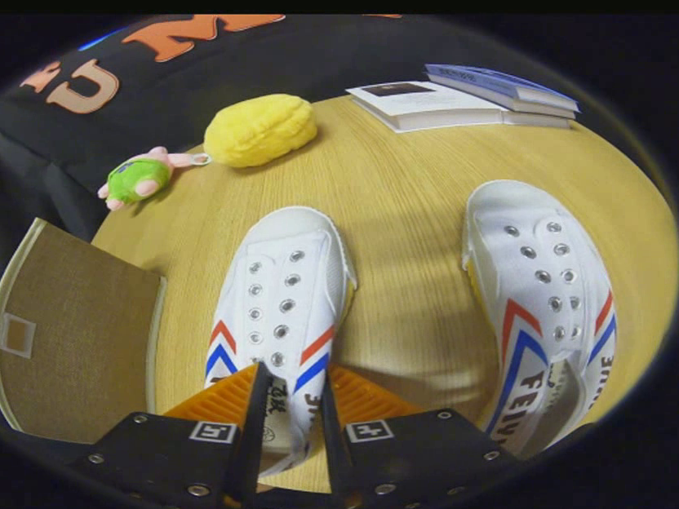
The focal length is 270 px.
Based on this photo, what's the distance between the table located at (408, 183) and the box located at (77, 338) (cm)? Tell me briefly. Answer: Somewhere around 31.0 cm.
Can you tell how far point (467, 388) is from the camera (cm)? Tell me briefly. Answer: I'd say 11.5 cm.
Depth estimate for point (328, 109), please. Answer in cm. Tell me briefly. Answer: That's 36.8 cm.
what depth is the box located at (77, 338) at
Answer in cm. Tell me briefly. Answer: About 12.3 cm from the camera.
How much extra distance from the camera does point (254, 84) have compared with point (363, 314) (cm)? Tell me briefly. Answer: 32.3 cm farther.
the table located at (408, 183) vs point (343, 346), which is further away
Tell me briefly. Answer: The table located at (408, 183) is farther.
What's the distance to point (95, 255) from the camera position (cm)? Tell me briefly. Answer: 15.8 cm, roughly.
